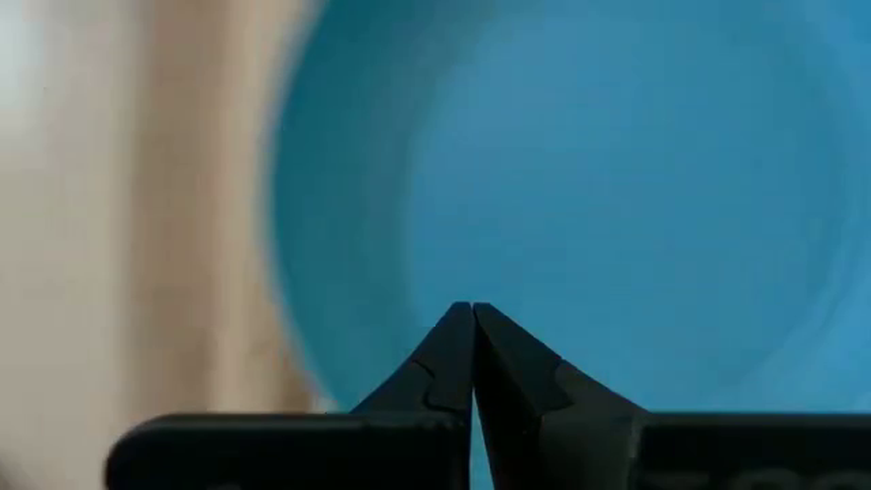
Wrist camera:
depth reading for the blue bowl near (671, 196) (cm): 17.6
